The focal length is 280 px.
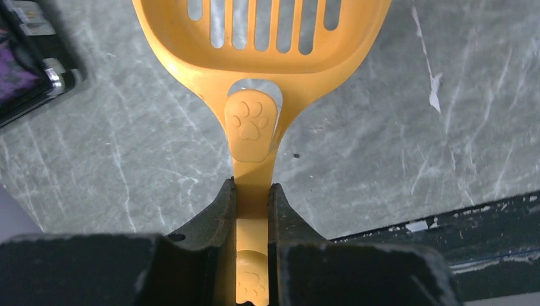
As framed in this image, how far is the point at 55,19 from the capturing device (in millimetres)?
252

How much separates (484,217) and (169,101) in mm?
325

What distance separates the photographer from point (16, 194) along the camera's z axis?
0.356m

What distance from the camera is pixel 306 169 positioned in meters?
0.273

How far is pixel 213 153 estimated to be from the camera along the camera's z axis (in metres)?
0.283

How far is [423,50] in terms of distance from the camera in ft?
0.703

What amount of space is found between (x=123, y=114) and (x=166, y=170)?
2.86 inches

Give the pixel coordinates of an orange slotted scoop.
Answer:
(261, 44)

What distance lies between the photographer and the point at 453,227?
0.273m

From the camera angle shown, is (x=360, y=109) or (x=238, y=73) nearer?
(x=238, y=73)

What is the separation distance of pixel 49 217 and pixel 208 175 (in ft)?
0.815

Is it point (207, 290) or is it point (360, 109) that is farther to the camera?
point (360, 109)

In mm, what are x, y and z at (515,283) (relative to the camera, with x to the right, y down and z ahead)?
(255, 133, 282)

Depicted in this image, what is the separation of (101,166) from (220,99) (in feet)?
0.874

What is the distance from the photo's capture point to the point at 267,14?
0.221m

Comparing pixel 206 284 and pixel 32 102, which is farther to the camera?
pixel 32 102

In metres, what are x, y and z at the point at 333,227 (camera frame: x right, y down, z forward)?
(0.070, 0.078, 0.297)

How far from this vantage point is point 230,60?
4.87 inches
